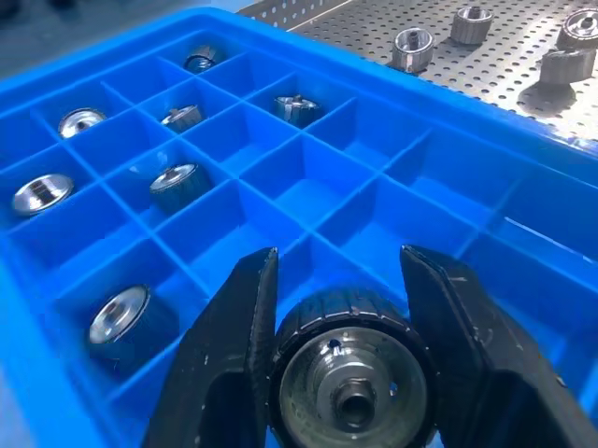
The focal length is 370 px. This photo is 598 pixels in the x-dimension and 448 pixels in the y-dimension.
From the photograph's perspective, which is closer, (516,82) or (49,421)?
(49,421)

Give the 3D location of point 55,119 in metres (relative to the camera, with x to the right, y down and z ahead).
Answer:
(-0.174, -0.077, 0.258)

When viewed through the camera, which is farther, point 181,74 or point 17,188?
point 181,74

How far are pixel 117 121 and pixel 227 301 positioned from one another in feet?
0.740

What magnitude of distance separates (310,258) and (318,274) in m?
0.011

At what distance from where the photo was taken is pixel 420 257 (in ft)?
0.273

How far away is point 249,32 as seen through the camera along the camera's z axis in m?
0.285

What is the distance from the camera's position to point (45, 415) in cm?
10.4

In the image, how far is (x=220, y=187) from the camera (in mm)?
198

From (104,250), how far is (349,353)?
0.187 m

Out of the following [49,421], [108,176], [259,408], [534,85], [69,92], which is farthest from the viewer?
[534,85]

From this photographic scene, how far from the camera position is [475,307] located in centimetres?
6.5

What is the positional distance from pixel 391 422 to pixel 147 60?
310 millimetres

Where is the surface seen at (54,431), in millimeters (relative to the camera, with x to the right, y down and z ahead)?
(-68, 57, 101)

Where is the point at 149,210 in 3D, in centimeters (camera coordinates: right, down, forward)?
(-9.5, -1.0, 23.1)

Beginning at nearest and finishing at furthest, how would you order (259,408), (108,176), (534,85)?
(259,408) → (108,176) → (534,85)

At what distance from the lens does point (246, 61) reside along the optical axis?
0.971 feet

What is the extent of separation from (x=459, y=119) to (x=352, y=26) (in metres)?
0.309

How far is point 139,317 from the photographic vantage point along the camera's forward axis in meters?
0.153

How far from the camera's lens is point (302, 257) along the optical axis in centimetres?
17.9

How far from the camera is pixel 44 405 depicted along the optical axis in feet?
0.349

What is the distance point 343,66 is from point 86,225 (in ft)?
0.608

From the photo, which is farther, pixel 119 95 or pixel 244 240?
pixel 119 95
